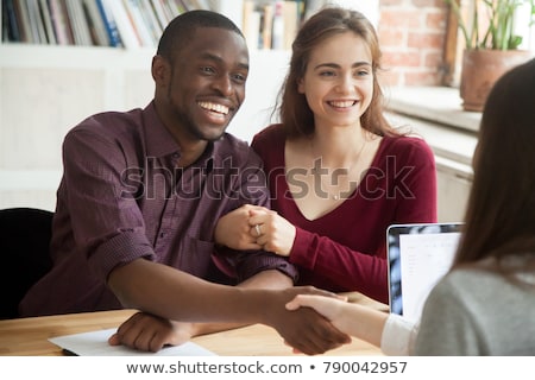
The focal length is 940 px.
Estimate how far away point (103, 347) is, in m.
1.44
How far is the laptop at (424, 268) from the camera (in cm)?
154.5
